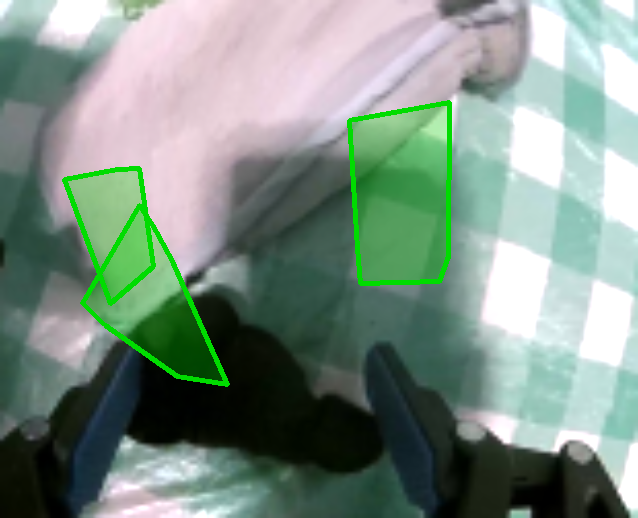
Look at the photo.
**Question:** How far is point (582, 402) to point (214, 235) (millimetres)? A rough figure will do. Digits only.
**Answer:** 177

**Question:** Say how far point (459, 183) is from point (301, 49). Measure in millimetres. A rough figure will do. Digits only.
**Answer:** 86

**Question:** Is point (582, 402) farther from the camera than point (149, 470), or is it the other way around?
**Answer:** point (582, 402)

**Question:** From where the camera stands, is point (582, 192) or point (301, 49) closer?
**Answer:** point (301, 49)

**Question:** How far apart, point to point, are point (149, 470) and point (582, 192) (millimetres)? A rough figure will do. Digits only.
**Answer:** 224

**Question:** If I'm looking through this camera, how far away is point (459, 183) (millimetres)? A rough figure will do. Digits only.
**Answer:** 164

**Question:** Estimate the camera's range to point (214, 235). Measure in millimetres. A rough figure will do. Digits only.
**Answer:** 132

